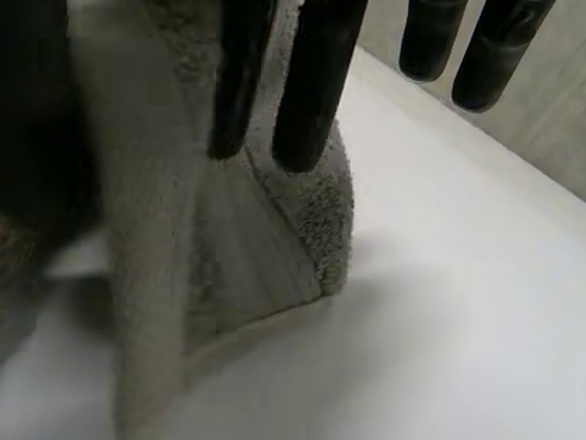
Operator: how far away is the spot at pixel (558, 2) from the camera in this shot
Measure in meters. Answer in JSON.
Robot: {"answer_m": 0.566}
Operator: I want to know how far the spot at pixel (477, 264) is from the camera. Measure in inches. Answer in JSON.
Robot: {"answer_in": 14.8}
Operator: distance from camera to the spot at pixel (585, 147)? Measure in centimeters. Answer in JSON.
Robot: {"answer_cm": 56.2}
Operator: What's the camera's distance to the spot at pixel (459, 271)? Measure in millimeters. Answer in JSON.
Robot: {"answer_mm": 360}
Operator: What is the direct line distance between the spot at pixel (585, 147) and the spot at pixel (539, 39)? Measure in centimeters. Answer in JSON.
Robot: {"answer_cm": 12.0}
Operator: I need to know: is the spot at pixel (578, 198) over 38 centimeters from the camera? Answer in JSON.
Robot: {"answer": true}
